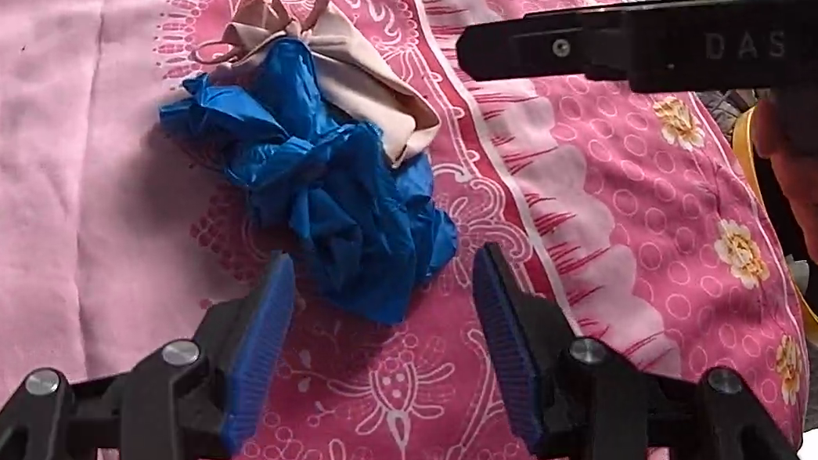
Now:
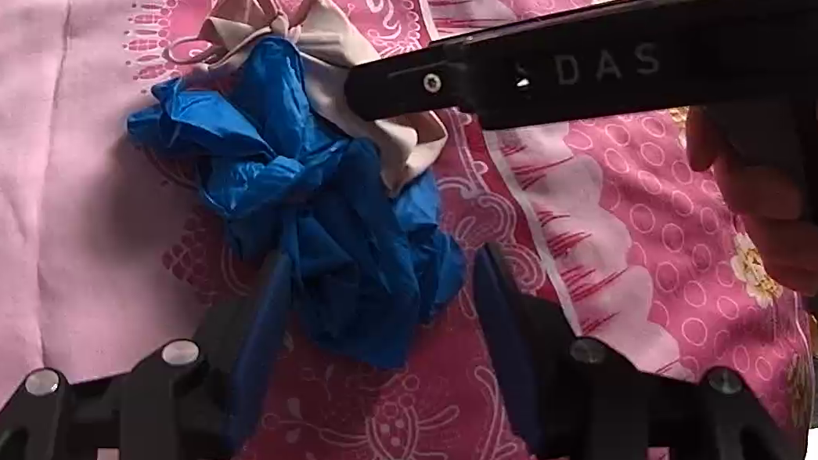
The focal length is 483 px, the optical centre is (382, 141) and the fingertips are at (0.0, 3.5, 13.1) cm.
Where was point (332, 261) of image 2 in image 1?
[339, 224]
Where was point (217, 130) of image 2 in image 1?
[240, 116]
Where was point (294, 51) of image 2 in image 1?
[306, 50]
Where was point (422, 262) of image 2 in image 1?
[418, 229]
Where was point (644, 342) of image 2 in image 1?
[630, 314]
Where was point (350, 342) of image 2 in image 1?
[355, 298]
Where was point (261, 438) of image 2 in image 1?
[275, 386]
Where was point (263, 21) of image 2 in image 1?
[278, 26]
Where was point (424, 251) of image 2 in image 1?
[420, 220]
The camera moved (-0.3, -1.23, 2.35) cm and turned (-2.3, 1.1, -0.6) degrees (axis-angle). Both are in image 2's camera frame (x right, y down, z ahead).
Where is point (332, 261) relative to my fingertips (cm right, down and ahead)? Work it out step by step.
Same point in image 1: (339, 224)
Lens distortion: small
With the camera's turn undone = (339, 224) rotated by (2.3, -1.1, 0.6) degrees = (329, 204)
Parallax in y = 204 − 261 = -57 px
Pixels from centre = 204 − 141 = 63 px
Depth = (focal length × move down − pixels from centre × move ahead) / parallax = (483 × (-1.23) − 63 × 2.35) / (-57) = (-594.09 − 148.05) / (-57) = -742.14 / (-57) = 13.0 cm
Right of the camera = (x − centre x) × depth / focal length = (332 − 382) × 13.0 / 483 = -1.3 cm
Down from the camera = (y − centre y) × depth / focal length = (261 − 141) × 13.0 / 483 = 3.2 cm
Offset = (right, down, depth) − fingertips = (-1.3, 3.2, 13.0) − (0.0, 3.5, 13.1) = (-1.3, -0.3, -0.1) cm
Between the fingers? yes
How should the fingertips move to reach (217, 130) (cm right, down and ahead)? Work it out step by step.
Same point in image 1: (240, 116)
Lens distortion: small
With the camera's turn undone = (240, 116) rotated by (2.3, -1.1, 0.6) degrees = (230, 95)
Parallax in y = 95 − 130 = -35 px
Pixels from centre = 95 − 141 = -46 px
Depth = (focal length × move down − pixels from centre × move ahead) / parallax = (483 × (-1.23) − (-46) × 2.35) / (-35) = (-594.09 − (-108.1)) / (-35) = -485.99 / (-35) = 13.9 cm
Right of the camera ≈ -5.0 cm
Down from the camera ≈ -0.3 cm
Offset = (right, down, depth) − fingertips = (-5.0, -0.3, 13.9) − (0.0, 3.5, 13.1) = (-5.0, -3.8, 0.8) cm
Between the fingers? no
